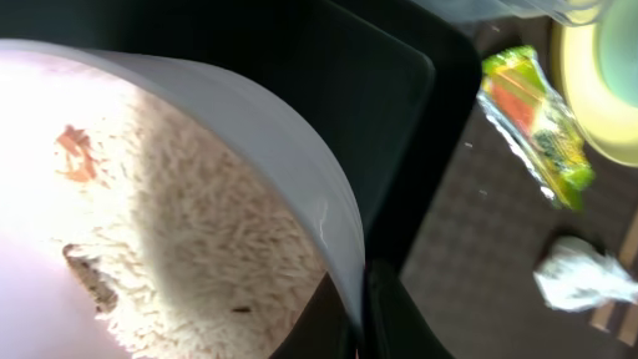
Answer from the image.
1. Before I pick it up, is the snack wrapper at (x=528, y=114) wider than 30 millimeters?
yes
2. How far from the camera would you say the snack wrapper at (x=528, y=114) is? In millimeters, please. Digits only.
297
